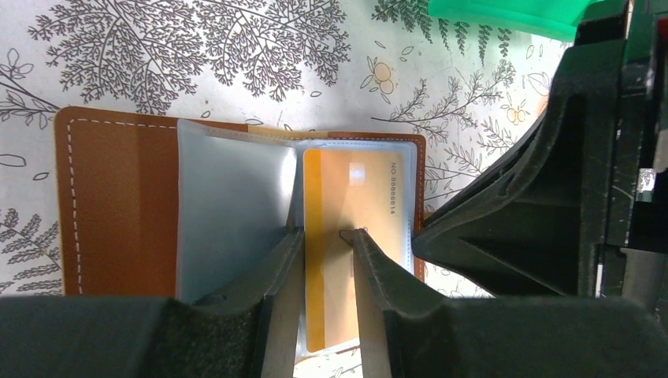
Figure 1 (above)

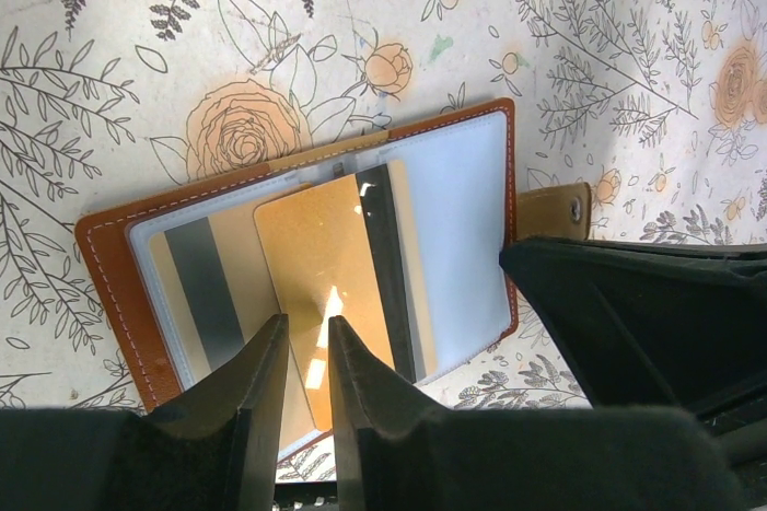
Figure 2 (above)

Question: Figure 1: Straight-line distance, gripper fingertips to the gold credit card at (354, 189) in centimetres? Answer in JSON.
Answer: {"value_cm": 2.3}

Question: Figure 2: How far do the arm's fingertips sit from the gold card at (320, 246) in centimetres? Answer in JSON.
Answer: {"value_cm": 2.6}

